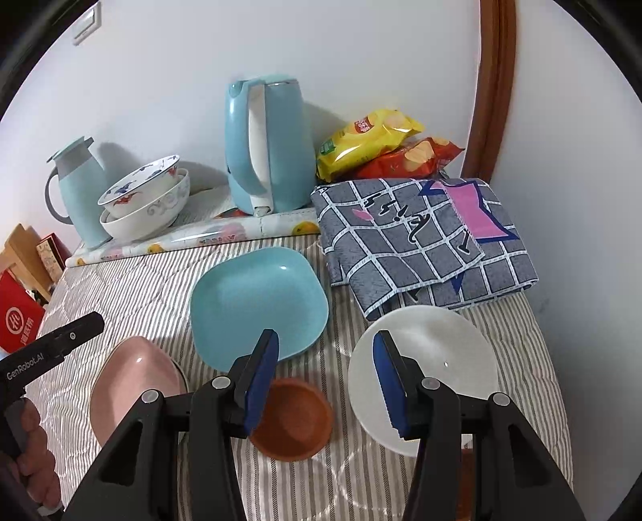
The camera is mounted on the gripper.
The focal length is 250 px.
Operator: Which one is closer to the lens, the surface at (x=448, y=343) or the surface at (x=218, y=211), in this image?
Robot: The surface at (x=448, y=343)
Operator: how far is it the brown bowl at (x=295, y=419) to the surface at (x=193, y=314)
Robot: 14.8 cm
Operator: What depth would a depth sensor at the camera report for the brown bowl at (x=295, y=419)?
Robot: 18.7 cm
